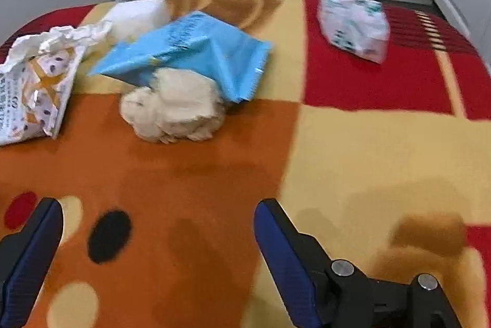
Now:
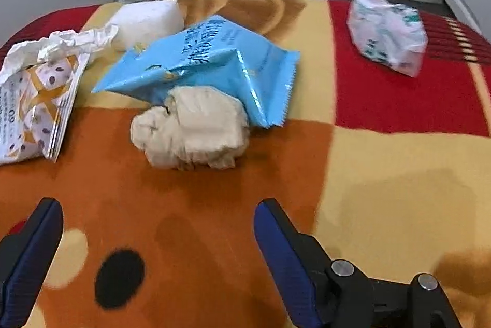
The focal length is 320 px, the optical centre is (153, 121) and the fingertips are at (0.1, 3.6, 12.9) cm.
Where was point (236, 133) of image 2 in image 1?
[210, 106]
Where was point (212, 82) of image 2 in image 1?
[191, 66]
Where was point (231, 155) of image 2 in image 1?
[208, 128]
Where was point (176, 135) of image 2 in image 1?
[159, 109]
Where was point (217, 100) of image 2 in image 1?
[195, 80]
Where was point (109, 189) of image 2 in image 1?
[101, 160]
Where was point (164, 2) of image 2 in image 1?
[154, 1]
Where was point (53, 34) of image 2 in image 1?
[53, 29]
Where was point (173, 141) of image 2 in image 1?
[156, 115]
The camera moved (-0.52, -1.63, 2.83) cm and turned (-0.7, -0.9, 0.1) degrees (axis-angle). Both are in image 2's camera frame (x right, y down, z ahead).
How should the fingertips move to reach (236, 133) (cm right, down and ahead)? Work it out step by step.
Same point in image 1: (210, 106)
Lens distortion: small
With the camera's turn undone = (210, 106) rotated by (0.7, 0.9, -0.1) degrees = (215, 102)
Disparity in y = 102 - 133 = -31 px
Pixels from centre = 102 - 121 = -19 px
Depth = (focal length · move down - pixels from centre · move ahead) / disparity = (320 · (-1.63) - (-19) · 2.83) / (-31) = (-521.6 - (-53.77)) / (-31) = -467.83 / (-31) = 15.1 cm
Right of the camera = (x - centre x) · depth / focal length = (236 - 153) · 15.1 / 320 = 3.9 cm
Down from the camera = (y - centre y) · depth / focal length = (133 - 121) · 15.1 / 320 = 0.6 cm
From the fingertips = (right, down, depth) - fingertips = (3.9, 0.6, 15.1) - (0.1, 3.6, 12.9) = (3.8, -3.0, 2.2) cm
Between the fingers? no
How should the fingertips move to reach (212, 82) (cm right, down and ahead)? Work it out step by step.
Same point in image 1: (191, 66)
Lens distortion: small
With the camera's turn undone = (191, 66) rotated by (0.7, 0.9, -0.1) degrees = (196, 62)
Disparity in y = 62 - 82 = -20 px
Pixels from centre = 62 - 121 = -59 px
Depth = (focal length · move down - pixels from centre · move ahead) / disparity = (320 · (-1.63) - (-59) · 2.83) / (-20) = (-521.6 - (-166.97)) / (-20) = -354.63 / (-20) = 17.7 cm
Right of the camera = (x - centre x) · depth / focal length = (212 - 153) · 17.7 / 320 = 3.3 cm
Down from the camera = (y - centre y) · depth / focal length = (82 - 121) · 17.7 / 320 = -2.2 cm
From the fingertips = (right, down, depth) - fingertips = (3.3, -2.2, 17.7) - (0.1, 3.6, 12.9) = (3.2, -5.8, 4.8) cm
Between the fingers? no
